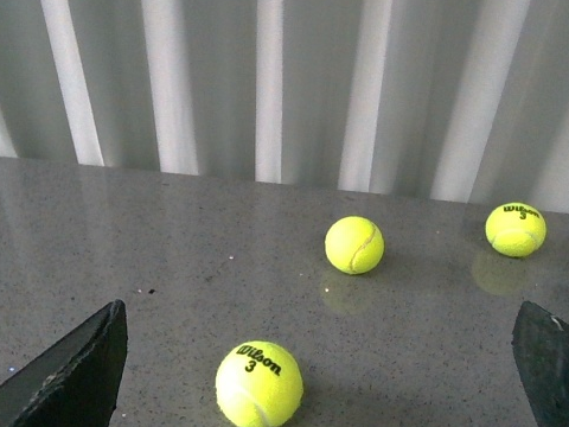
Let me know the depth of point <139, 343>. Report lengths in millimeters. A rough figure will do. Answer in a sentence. The depth is 442 millimeters.
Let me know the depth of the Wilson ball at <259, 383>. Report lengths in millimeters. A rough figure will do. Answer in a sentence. The depth is 341 millimeters.
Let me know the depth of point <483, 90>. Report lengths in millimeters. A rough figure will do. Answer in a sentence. The depth is 638 millimeters.
